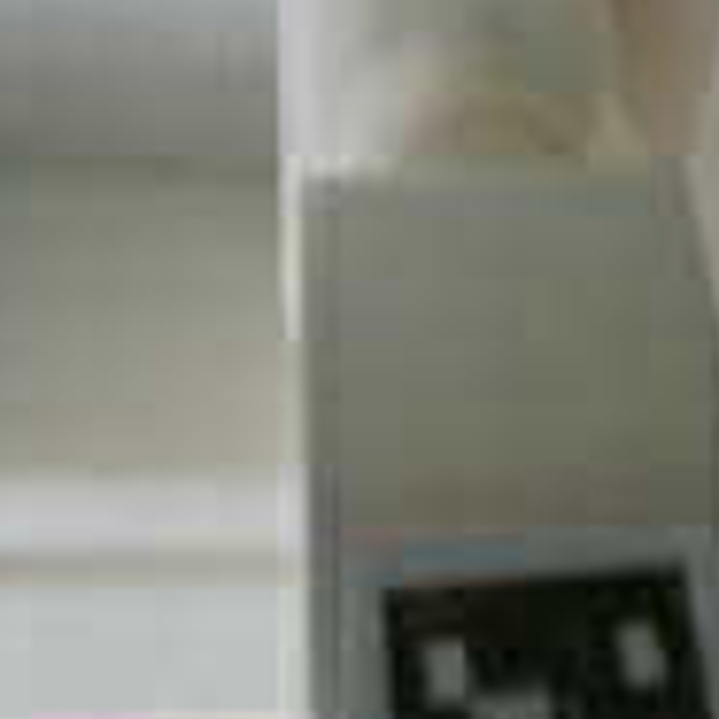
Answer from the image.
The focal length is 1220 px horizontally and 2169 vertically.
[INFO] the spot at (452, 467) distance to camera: 8.4 cm.
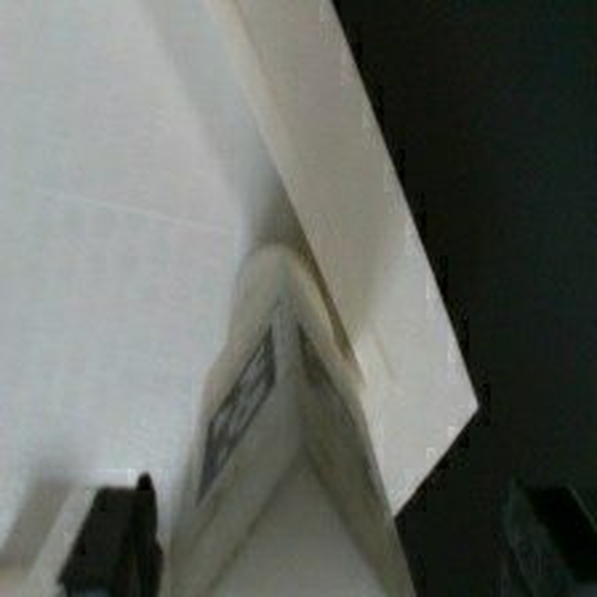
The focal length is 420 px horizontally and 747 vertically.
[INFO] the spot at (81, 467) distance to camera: 15.1 cm.
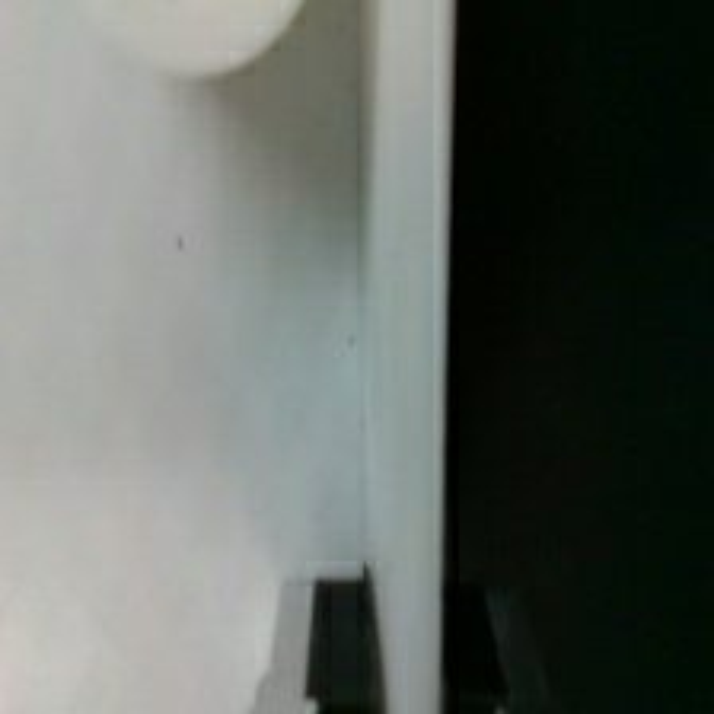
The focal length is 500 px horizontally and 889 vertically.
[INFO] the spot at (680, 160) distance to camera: 9.0 cm.
